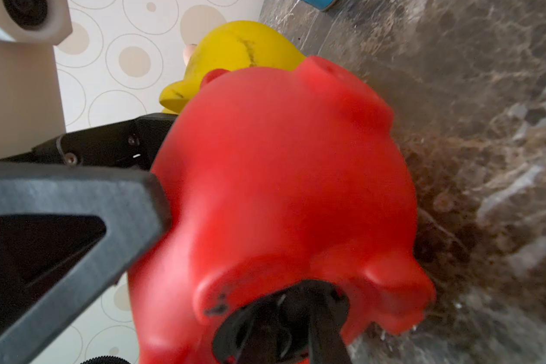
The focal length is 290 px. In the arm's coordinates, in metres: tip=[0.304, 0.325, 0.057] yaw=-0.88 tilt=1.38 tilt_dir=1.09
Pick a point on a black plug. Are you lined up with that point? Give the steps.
Black plug: pixel (286, 334)
Spot straight below the gripper: (294, 315)
Gap right in the image ≈ 0.002 m
Gap up in the image ≈ -0.005 m
Image right, in the arm's axes = (cos(yaw), sin(yaw)) = (cos(-0.88), sin(-0.88)) = (0.637, -0.771)
Image up, in the arm's axes = (-sin(yaw), cos(yaw)) = (0.771, 0.637)
Move = gap right × image right + gap up × image up = 0.002 × (0.637, -0.771) + (-0.005) × (0.771, 0.637) = (-0.003, -0.005) m
Goal = tip + move = (0.304, 0.325) + (-0.003, -0.005) = (0.301, 0.320) m
Distance to move = √((-0.003)² + (-0.005)²) = 0.006 m
Lined up (within 0.02 m)? 0.006 < 0.02, so yes
